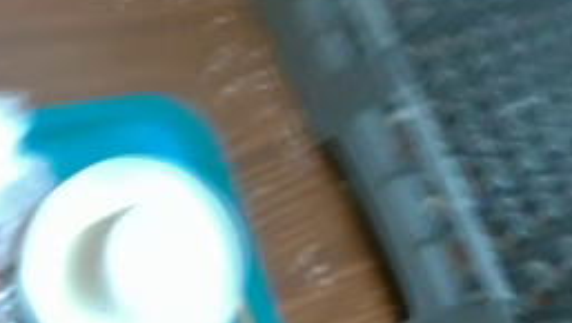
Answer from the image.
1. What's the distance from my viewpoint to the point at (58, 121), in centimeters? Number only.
46
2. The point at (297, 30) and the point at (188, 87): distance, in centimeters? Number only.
9
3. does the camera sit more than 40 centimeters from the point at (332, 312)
Yes
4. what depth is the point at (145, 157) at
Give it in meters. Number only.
0.49
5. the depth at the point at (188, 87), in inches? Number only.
21
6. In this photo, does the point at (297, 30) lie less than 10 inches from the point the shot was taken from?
No
